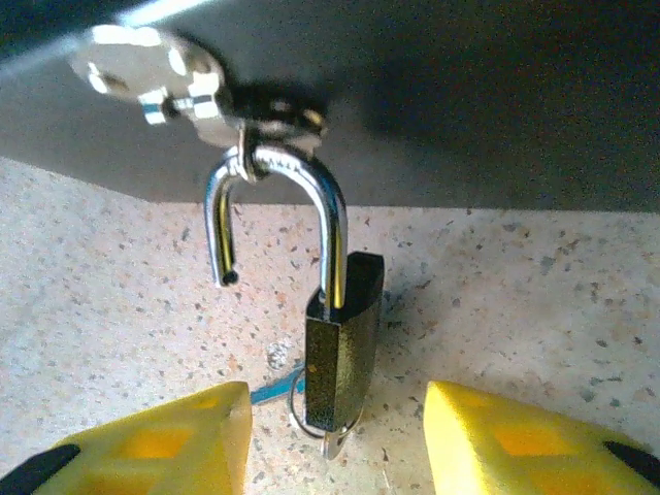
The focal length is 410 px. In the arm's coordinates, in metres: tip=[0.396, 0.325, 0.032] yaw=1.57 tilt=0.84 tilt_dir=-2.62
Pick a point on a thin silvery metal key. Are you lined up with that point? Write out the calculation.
Thin silvery metal key: at (332, 443)
Going straight down, the gripper lands at: (337, 401)
Error right in the image ≈ -0.008 m
Error up in the image ≈ -0.012 m
Image right, in the arm's axes = (cos(yaw), sin(yaw)) = (cos(1.57), sin(1.57)) = (0.001, 1.000)
Image up, in the arm's axes = (-sin(yaw), cos(yaw)) = (-1.000, 0.001)
Move = error right × image right + error up × image up = -0.008 × (0.001, 1.000) + (-0.012) × (-1.000, 0.001) = (0.012, -0.008) m
Goal = tip + move = (0.396, 0.325) + (0.012, -0.008) = (0.408, 0.317) m
Distance to move = √(0.012² + (-0.008)²) = 0.014 m
Lined up (within 0.02 m)? 0.014 < 0.02, so yes
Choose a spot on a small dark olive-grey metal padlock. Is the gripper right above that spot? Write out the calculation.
Small dark olive-grey metal padlock: at (342, 356)
Going straight down, the gripper lands at: (337, 401)
Error right in the image ≈ 0.007 m
Error up in the image ≈ 0.010 m
Image right, in the arm's axes = (cos(yaw), sin(yaw)) = (cos(1.57), sin(1.57)) = (0.001, 1.000)
Image up, in the arm's axes = (-sin(yaw), cos(yaw)) = (-1.000, 0.001)
Move = error right × image right + error up × image up = 0.007 × (0.001, 1.000) + 0.010 × (-1.000, 0.001) = (-0.010, 0.007) m
Goal = tip + move = (0.396, 0.325) + (-0.010, 0.007) = (0.386, 0.332) m
Distance to move = √((-0.010)² + 0.007²) = 0.012 m
Lined up (within 0.02 m)? 0.012 < 0.02, so yes
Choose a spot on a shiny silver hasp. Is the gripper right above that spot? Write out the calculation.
Shiny silver hasp: at (155, 67)
Going straight down, the gripper lands at: (337, 401)
Error right in the image ≈ 0.005 m, after correcting for the viewing angle (in raw pixels, the point is left of the landing spot)
Error up in the image ≈ 0.048 m
Image right, in the arm's axes = (cos(yaw), sin(yaw)) = (cos(1.57), sin(1.57)) = (0.001, 1.000)
Image up, in the arm's axes = (-sin(yaw), cos(yaw)) = (-1.000, 0.001)
Move = error right × image right + error up × image up = 0.005 × (0.001, 1.000) + 0.048 × (-1.000, 0.001) = (-0.048, 0.005) m
Goal = tip + move = (0.396, 0.325) + (-0.048, 0.005) = (0.348, 0.330) m
Distance to move = √((-0.048)² + 0.005²) = 0.048 m
Lined up (within 0.02 m)? 0.048 ≥ 0.02, so no
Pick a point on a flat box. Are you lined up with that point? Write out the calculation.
Flat box: at (474, 103)
Going straight down, the gripper lands at: (337, 401)
Error right in the image ≈ 0.041 m
Error up in the image ≈ 0.045 m
Image right, in the arm's axes = (cos(yaw), sin(yaw)) = (cos(1.57), sin(1.57)) = (0.001, 1.000)
Image up, in the arm's axes = (-sin(yaw), cos(yaw)) = (-1.000, 0.001)
Move = error right × image right + error up × image up = 0.041 × (0.001, 1.000) + 0.045 × (-1.000, 0.001) = (-0.045, 0.041) m
Goal = tip + move = (0.396, 0.325) + (-0.045, 0.041) = (0.351, 0.366) m
Distance to move = √((-0.045)² + 0.041²) = 0.061 m
Lined up (within 0.02 m)? 0.061 ≥ 0.02, so no
